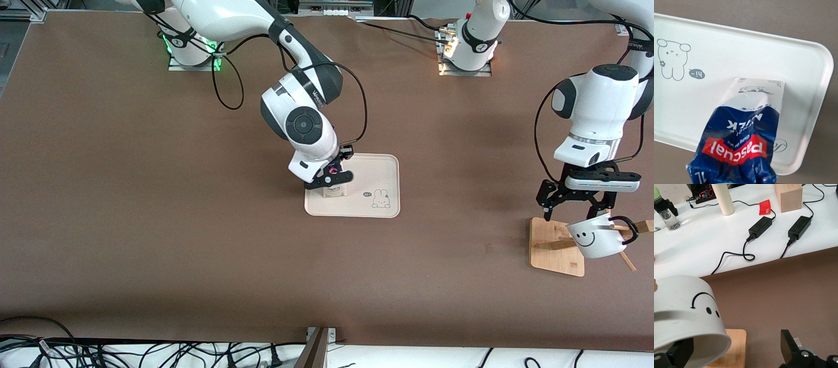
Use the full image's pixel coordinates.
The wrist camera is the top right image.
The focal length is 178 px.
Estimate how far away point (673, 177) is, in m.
0.376
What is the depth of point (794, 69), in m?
0.264
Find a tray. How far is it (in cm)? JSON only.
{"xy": [665, 110], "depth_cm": 33.1}
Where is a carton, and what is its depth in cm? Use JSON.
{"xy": [738, 137], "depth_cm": 13.1}
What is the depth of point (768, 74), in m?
0.274
